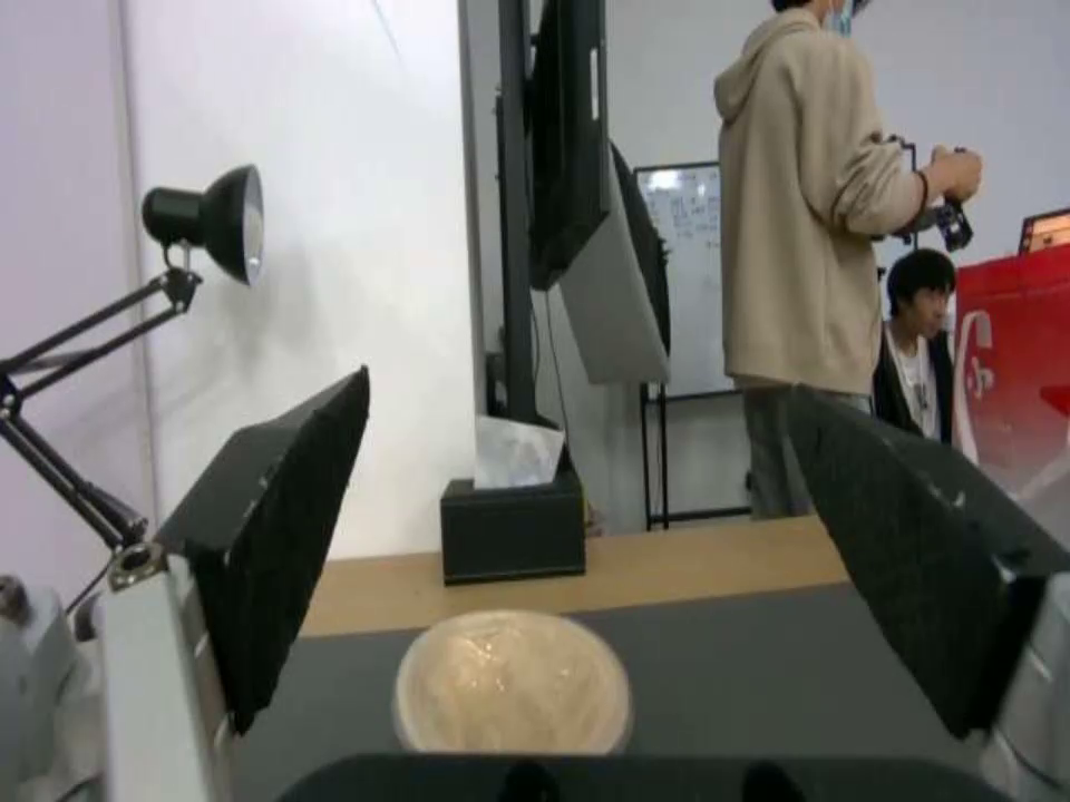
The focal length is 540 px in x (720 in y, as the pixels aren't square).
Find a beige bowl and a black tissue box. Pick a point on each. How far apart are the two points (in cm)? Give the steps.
Beige bowl: pixel (503, 681), depth ≈ 43.3 cm
Black tissue box: pixel (514, 532), depth ≈ 74.5 cm
Offset in the image plane ≈ 3.3 cm
Depth offset = 74.5 − 43.3 = 31.2 cm
Total distance = √(offset in the image plane² + depth offset²) = √(3.3² + 31.2²) = 31.4 cm
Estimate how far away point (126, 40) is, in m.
0.859
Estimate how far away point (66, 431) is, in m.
0.833
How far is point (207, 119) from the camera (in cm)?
87.4
